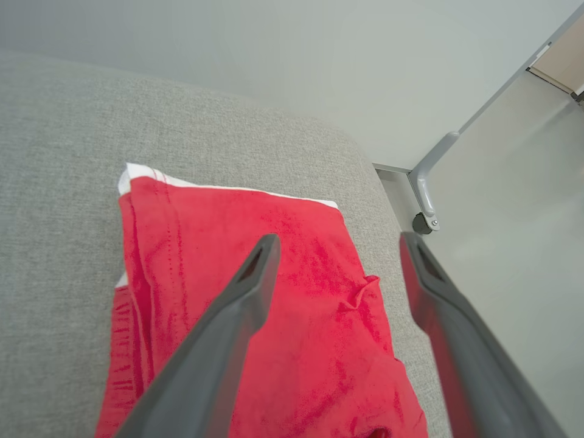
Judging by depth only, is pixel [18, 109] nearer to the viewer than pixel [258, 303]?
no
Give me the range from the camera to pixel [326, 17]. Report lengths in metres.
0.504 meters
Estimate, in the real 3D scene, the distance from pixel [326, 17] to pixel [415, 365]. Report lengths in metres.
0.540 meters
